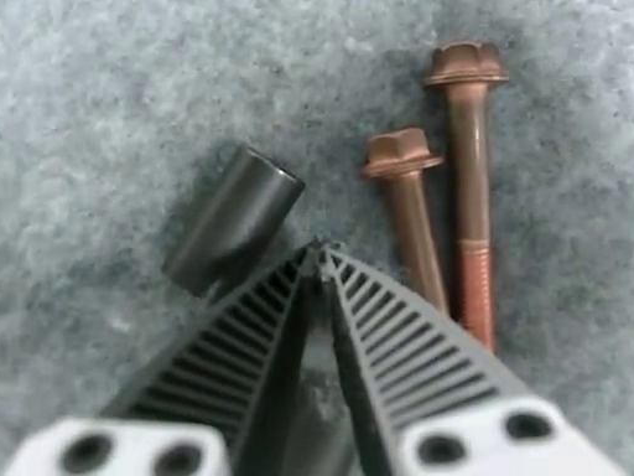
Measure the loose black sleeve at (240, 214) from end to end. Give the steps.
True span ≈ 3.3 cm
Opposite edges: (191, 292), (274, 163)
Span in the image = √((274 - 191)² + (292 - 163)²) = 153 px
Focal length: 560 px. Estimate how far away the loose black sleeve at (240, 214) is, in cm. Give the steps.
Distance from the camera = focal length × true span / span in the image = 560 × 3.3 / 153 = 12.1 cm
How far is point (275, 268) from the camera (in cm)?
11.5
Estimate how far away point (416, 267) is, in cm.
13.1
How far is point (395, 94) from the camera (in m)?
0.136
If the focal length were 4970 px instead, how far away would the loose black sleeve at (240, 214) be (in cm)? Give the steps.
Distance from the camera = focal length × true span / span in the image = 4970 × 3.3 / 153 = 107.2 cm
